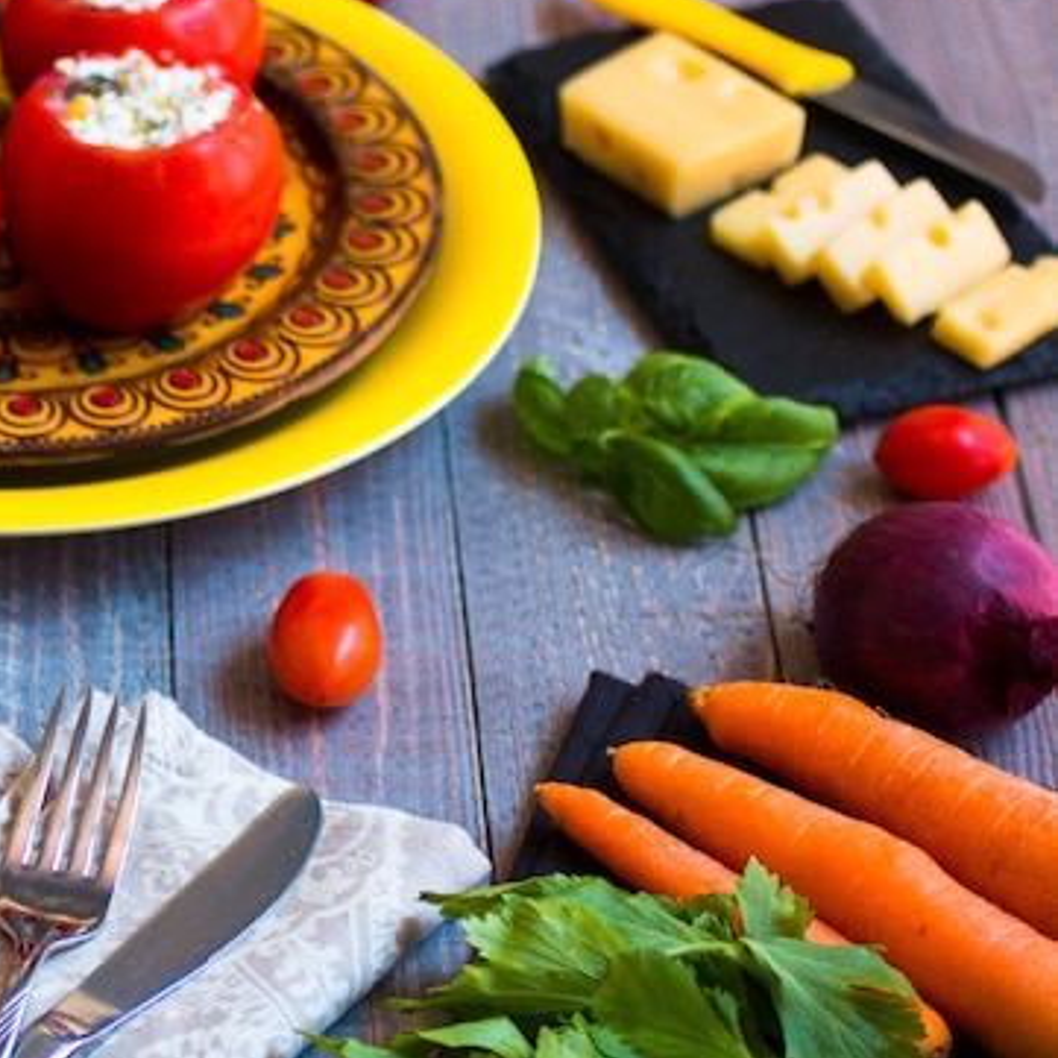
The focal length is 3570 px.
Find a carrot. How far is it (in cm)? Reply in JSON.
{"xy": [684, 874], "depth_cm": 88.0}
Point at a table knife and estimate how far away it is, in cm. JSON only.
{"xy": [792, 65], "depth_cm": 114.5}
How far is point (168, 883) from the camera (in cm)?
88.2
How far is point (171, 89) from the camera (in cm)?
99.8
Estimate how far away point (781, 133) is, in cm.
111.0
